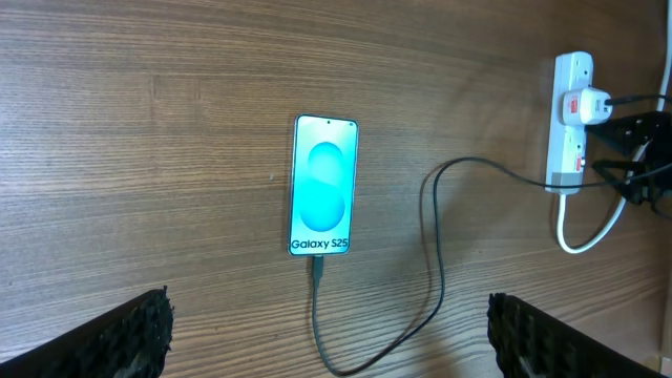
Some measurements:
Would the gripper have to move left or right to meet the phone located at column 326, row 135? left
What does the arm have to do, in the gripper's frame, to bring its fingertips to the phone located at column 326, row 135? 1.1 cm left, then 3.3 cm down, then 27.3 cm forward
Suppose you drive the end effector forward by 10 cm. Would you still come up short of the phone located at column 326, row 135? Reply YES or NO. YES
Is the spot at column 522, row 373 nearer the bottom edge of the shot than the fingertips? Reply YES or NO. YES
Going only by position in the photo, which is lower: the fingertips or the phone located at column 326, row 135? the fingertips
